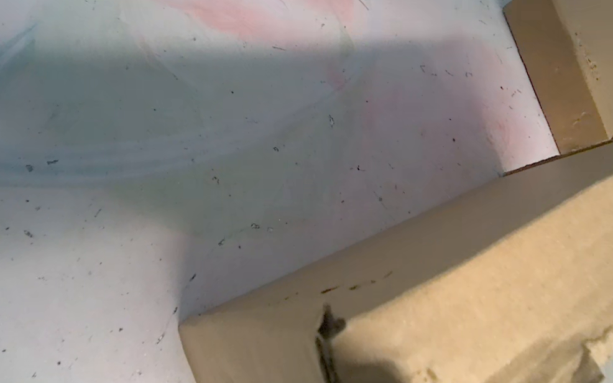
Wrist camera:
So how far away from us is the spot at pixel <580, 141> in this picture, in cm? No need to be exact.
38 cm

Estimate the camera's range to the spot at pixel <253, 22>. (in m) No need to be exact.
0.29 m

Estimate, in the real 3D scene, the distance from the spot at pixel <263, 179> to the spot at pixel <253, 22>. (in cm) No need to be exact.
10 cm

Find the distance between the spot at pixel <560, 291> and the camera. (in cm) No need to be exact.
12 cm

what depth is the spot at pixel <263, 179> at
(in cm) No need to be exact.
27 cm

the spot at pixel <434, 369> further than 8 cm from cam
Yes

